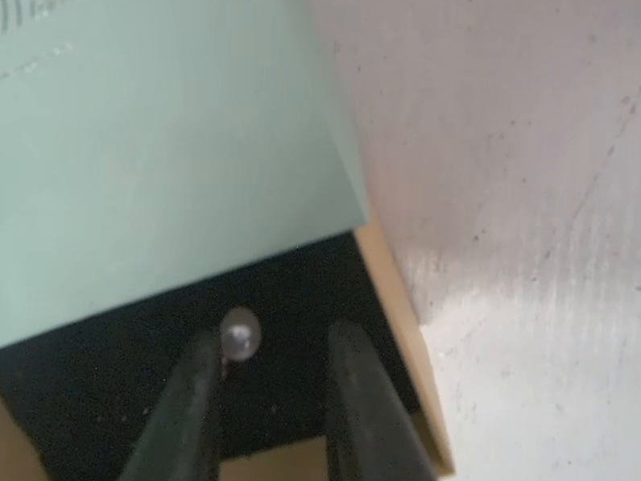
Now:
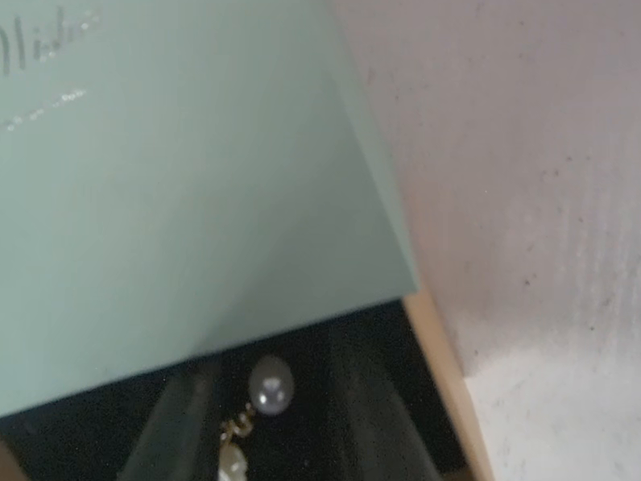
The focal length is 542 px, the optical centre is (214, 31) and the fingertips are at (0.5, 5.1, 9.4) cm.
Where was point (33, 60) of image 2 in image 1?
[29, 18]
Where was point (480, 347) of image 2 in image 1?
[434, 298]
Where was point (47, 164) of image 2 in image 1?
[40, 114]
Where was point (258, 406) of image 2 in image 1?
[229, 353]
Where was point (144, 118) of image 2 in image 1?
[128, 72]
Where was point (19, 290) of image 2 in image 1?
[13, 229]
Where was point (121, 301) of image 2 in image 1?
[107, 238]
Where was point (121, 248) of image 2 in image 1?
[107, 189]
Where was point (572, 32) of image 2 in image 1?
[515, 8]
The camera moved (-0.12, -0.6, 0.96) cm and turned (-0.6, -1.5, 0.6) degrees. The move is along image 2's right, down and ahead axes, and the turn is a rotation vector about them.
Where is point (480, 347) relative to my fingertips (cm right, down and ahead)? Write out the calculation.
Same point in image 1: (434, 298)
Lens distortion: small
Without the rotation = (434, 298) rotated by (0.6, 1.5, -0.6) degrees = (452, 291)
Parallax in y = 291 − 347 = -56 px
Pixels from centre = 291 − 31 = 260 px
Depth = (focal length × move down − pixels from centre × move ahead) ÷ parallax = (542 × (-0.6) − 260 × 0.96) ÷ (-56) = (-325.2 − 249.6) ÷ (-56) = -574.8 ÷ (-56) = 10.3 cm
Right of the camera ≈ 5.0 cm
Down from the camera ≈ 5.6 cm
From the fingertips = (right, down, depth) − fingertips = (5.0, 5.6, 10.3) − (0.5, 5.1, 9.4) = (4.5, 0.5, 0.9) cm
Would closing now pinch that exact spot? maybe
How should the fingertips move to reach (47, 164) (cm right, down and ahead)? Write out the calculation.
Same point in image 1: (40, 114)
Lens distortion: small
Without the rotation = (40, 114) rotated by (0.6, 1.5, -0.6) degrees = (57, 109)
Parallax in y = 109 − 164 = -55 px
Pixels from centre = 109 − 31 = 78 px
Depth = (focal length × move down − pixels from centre × move ahead) ÷ parallax = (542 × (-0.6) − 78 × 0.96) ÷ (-55) = (-325.2 − 74.88) ÷ (-55) = -400.08 ÷ (-55) = 7.3 cm
Right of the camera = (x − centre x) × depth ÷ focal length = (47 − 214) × 7.3 ÷ 542 = -2.2 cm
Down from the camera = (y − centre y) × depth ÷ focal length = (164 − 31) × 7.3 ÷ 542 = 1.8 cm
From the fingertips = (right, down, depth) − fingertips = (-2.2, 1.8, 7.3) − (0.5, 5.1, 9.4) = (-2.7, -3.3, -2.1) cm
Would closing now pinch that exact spot? no
